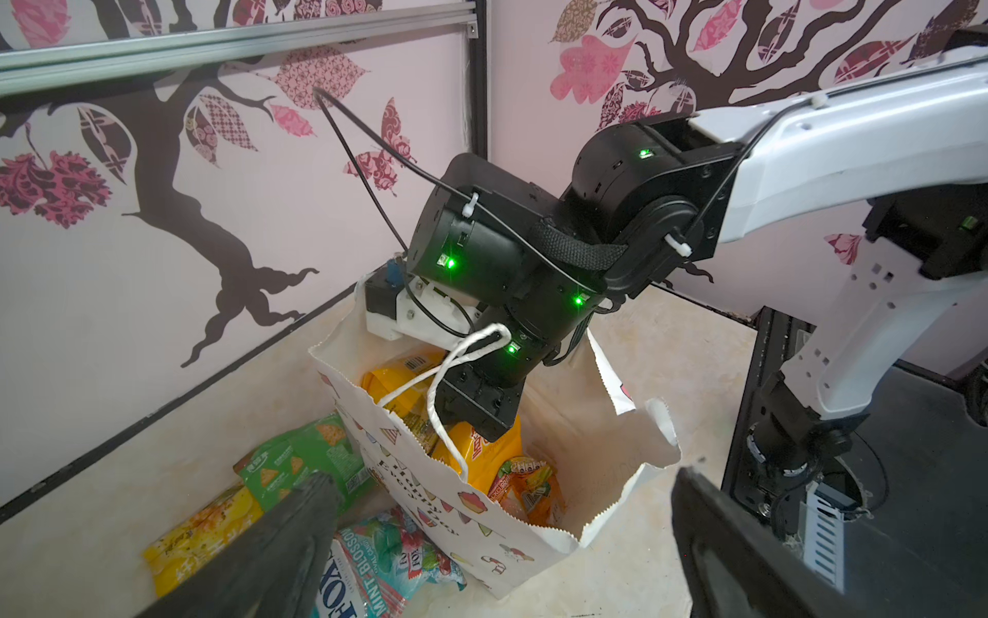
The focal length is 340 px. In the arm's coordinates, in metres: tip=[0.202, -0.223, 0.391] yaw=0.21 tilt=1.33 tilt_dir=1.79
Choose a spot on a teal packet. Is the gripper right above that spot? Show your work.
Teal packet: at (390, 562)
Where the gripper would land: below the picture
Offset right in the picture ~ -0.113 m
Offset up in the picture ~ 0.065 m
Picture right, in the arm's axes = (cos(yaw), sin(yaw)) = (cos(0.21), sin(0.21)) = (0.978, 0.208)
Picture up, in the arm's axes = (-sin(yaw), cos(yaw)) = (-0.208, 0.978)
Move = offset right * picture right + offset up * picture up = -0.113 * (0.978, 0.208) + 0.065 * (-0.208, 0.978) = (-0.124, 0.040) m
Target = tip + move = (0.202, -0.223) + (-0.124, 0.040) = (0.078, -0.183) m
Length of the move = sqrt((-0.124)**2 + 0.040**2) = 0.130 m
Lined up (within 0.02 m)? 0.130 >= 0.02, so no
